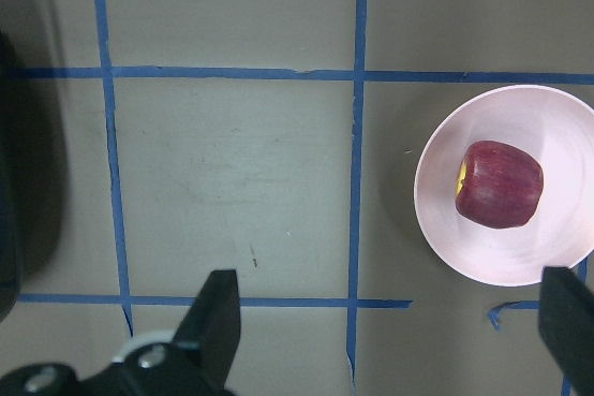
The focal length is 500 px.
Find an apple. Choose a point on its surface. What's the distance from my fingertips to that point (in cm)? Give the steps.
Where the fingertips would meet: pixel (387, 282), depth ≈ 15.9 cm
Apple: pixel (499, 188), depth ≈ 42.3 cm
Forward = object depth − fingertip depth = 42.3 − 15.9 = 26.4 cm
Right of the fingertips ≈ 11.3 cm
Down from the fingertips ≈ -1.5 cm
Straight-line distance = √(forward² + right² + down²) = √(26.4² + 11.3² + (-1.5)²) = 28.8 cm
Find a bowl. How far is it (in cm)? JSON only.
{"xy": [544, 121], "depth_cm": 48.1}
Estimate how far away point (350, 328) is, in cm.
53.9
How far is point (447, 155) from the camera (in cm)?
49.0
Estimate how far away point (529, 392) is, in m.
0.558
